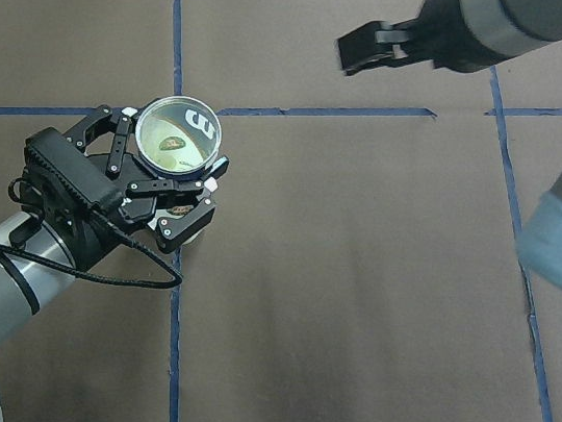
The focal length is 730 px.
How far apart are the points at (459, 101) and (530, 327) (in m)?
0.283
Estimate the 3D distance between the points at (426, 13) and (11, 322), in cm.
40.1
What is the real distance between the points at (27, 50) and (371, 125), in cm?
44.3
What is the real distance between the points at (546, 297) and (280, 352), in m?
0.309
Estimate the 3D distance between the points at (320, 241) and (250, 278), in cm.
9.3
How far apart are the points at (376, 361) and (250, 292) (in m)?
0.155
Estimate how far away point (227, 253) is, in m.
0.832
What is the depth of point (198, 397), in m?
0.776
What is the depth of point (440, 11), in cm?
54.5
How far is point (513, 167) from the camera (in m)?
0.872
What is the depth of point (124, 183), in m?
0.636
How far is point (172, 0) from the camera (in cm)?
95.2
